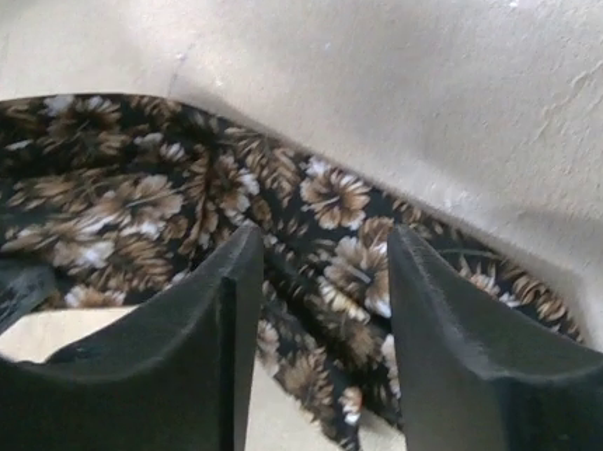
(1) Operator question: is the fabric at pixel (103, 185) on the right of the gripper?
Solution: No.
